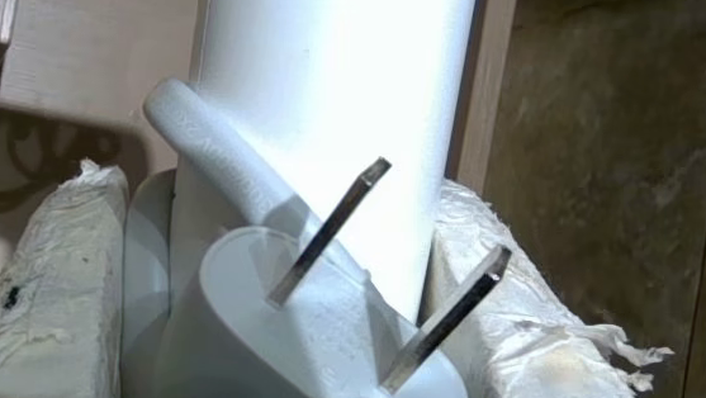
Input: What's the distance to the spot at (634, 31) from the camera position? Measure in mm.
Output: 551 millimetres
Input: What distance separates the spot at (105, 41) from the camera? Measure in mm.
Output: 494 millimetres
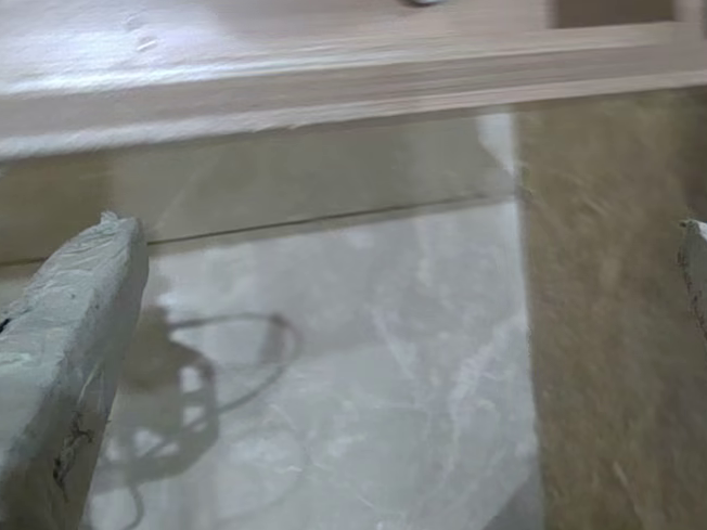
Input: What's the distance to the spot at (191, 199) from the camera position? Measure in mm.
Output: 662 millimetres
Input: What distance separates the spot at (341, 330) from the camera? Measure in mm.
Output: 720 millimetres
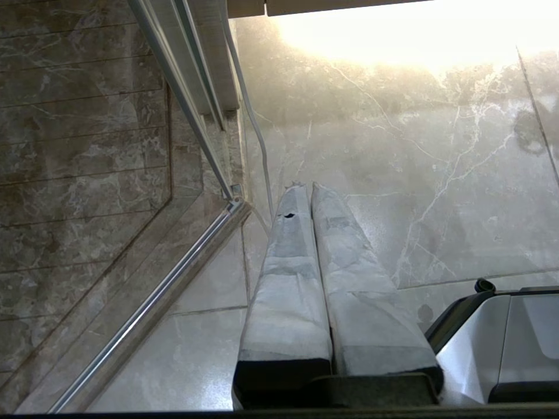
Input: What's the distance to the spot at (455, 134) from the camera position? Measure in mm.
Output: 718 millimetres
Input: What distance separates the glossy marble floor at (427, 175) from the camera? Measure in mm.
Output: 697 millimetres
